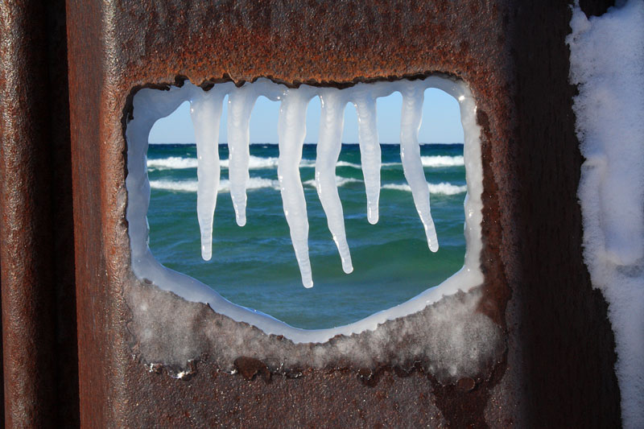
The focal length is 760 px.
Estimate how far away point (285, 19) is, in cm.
45.5
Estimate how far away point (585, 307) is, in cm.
49.1
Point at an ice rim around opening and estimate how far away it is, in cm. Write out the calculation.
Location: (295, 125)
Opposite edges: (125, 179), (480, 188)
Size in the image = √((480 − 125)² + (188 − 179)²) = 355 px
Actual size ≈ 22.3 cm
Depth = focal length × actual size ÷ size in the image = 760 × 22.3 ÷ 355 = 47.7 cm
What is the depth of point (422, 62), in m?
0.453
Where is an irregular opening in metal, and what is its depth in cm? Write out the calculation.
Location: (293, 179)
Opposite edges: (129, 177), (479, 184)
Size in the image = √((479 − 129)² + (184 − 177)²) = 350 px
Actual size ≈ 22.2 cm
Depth = focal length × actual size ÷ size in the image = 760 × 22.2 ÷ 350 = 48.2 cm
